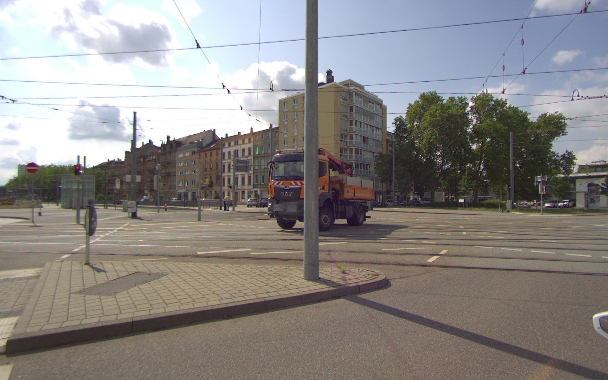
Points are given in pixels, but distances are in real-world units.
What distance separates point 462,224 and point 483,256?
992 cm

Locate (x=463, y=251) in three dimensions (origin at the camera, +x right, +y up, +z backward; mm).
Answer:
(4085, -1494, -8120)

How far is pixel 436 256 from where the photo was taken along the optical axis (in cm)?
738

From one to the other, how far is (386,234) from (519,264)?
5469 mm

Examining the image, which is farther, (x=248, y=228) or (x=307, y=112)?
(x=248, y=228)

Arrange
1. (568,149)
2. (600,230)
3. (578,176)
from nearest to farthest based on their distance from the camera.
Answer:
(600,230) < (568,149) < (578,176)

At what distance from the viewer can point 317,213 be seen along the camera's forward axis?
5.14 meters

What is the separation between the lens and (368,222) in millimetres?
17505

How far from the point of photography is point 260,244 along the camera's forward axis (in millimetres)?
9172

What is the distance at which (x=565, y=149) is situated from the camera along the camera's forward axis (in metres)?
56.4

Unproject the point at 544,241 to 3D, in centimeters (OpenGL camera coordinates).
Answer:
(771, -152, -1009)

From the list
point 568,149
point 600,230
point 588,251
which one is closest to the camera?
point 588,251

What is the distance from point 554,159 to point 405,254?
62.2 m

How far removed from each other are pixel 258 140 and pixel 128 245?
219ft

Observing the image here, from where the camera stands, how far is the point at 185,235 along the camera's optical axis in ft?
36.0

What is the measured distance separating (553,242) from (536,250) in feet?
8.54

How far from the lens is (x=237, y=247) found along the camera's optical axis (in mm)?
8581

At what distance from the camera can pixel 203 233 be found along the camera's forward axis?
11624 millimetres

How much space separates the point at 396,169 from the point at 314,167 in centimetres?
5201

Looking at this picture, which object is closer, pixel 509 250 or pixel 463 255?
pixel 463 255

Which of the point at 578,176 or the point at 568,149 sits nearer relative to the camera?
the point at 568,149

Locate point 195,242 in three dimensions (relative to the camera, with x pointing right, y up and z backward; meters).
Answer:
(-3.41, -1.47, -9.56)

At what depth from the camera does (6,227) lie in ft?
44.6
